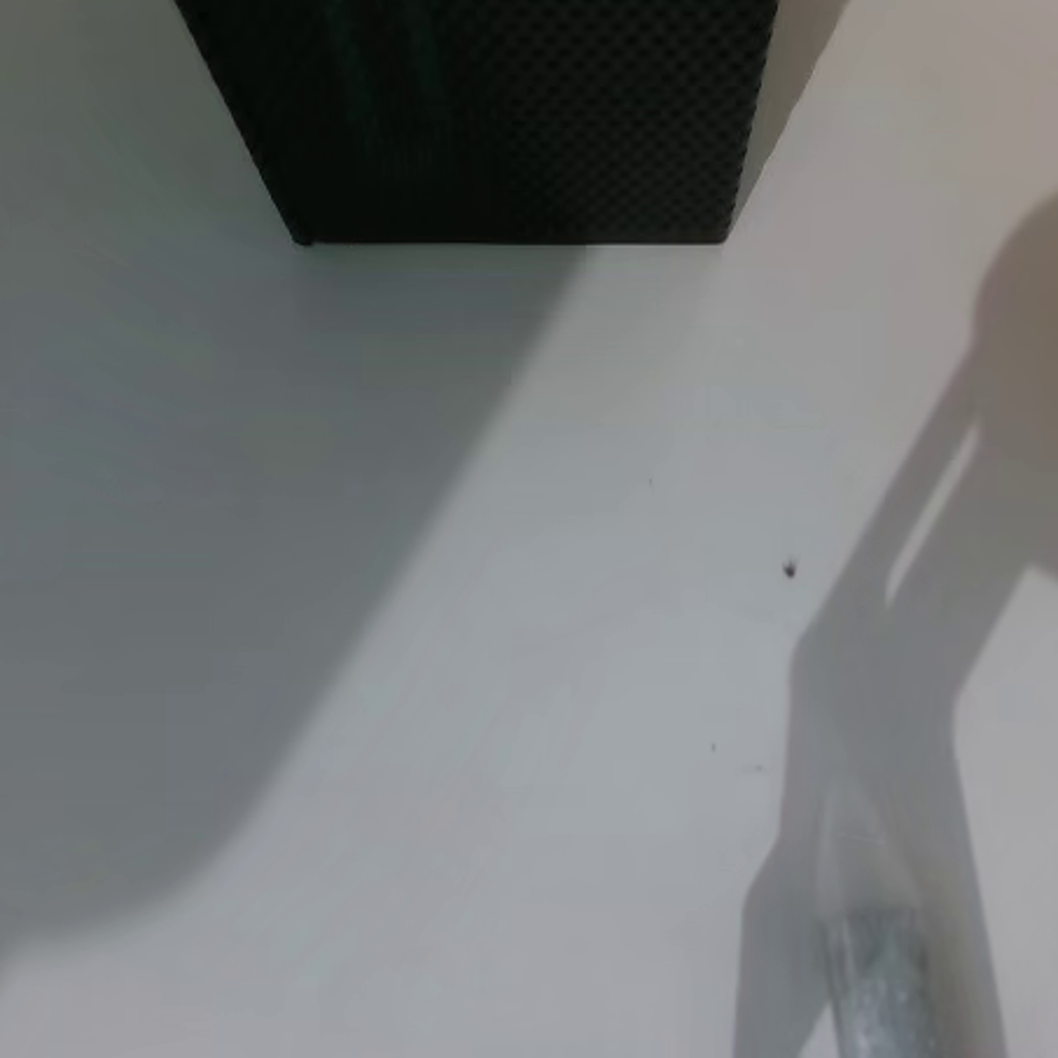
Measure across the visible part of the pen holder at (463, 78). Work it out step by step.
Real size ≈ 7.0 cm
Edge pixels: (220, 91), (757, 91)
Apparent size = 757 - 220 = 537 px
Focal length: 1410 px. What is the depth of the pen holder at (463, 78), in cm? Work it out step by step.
Depth = focal length × real size / apparent size = 1410 × 7.0 / 537 = 18.4 cm
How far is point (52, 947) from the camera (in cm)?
20.6
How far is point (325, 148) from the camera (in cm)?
20.2
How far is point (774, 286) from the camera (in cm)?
22.7
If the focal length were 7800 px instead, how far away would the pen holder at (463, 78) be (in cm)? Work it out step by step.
Depth = focal length × real size / apparent size = 7800 × 7.0 / 537 = 101.7 cm
